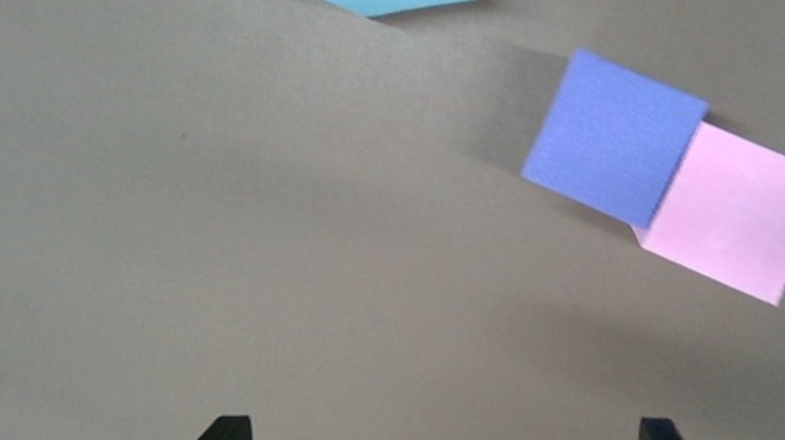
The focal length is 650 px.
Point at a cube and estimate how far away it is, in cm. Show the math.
Position in the image: (740, 214)
Opposite edges: (703, 275), (766, 148)
Apparent size = sqrt((766 - 703)**2 + (275 - 148)**2) = 142 px
Physical size ~ 5.9 cm
Depth = focal length * physical size / apparent size = 650 * 5.9 / 142 = 27.0 cm
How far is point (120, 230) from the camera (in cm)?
39.0
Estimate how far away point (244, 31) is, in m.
0.361
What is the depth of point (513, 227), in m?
0.352
